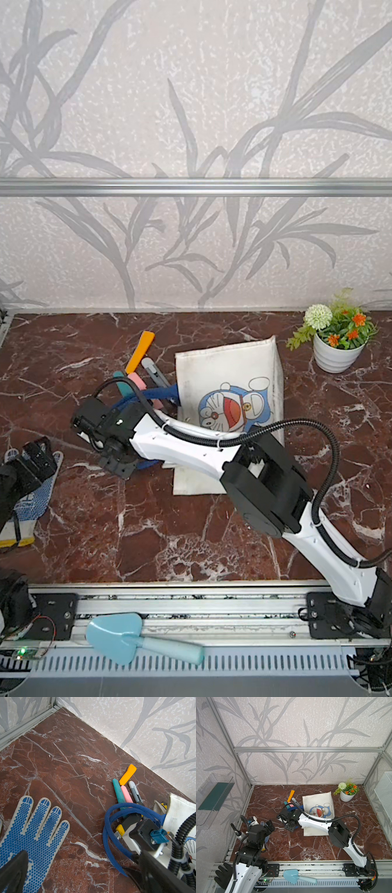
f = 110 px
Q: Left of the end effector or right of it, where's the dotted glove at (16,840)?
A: Left.
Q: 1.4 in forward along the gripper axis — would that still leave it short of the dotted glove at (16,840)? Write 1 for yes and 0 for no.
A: 1
